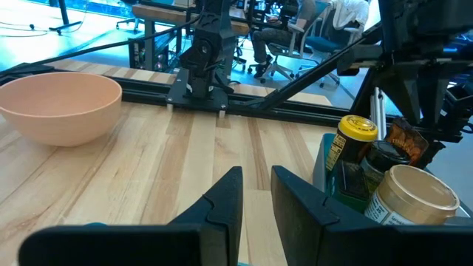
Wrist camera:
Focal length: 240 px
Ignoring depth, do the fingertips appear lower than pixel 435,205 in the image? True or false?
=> false
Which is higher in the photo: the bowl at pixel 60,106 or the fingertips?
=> the bowl at pixel 60,106
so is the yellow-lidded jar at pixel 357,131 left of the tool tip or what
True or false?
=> false
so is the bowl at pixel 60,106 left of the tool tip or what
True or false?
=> true
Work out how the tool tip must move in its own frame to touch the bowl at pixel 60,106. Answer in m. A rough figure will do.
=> left by 0.30, down by 0.03, forward by 0.28
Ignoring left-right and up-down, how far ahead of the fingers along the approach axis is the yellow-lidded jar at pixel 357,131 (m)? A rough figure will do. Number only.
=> 0.20
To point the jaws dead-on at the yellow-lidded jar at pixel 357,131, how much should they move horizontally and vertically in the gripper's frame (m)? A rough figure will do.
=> right by 0.14, down by 0.05
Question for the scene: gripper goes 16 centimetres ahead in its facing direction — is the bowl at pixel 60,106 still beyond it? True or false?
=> true
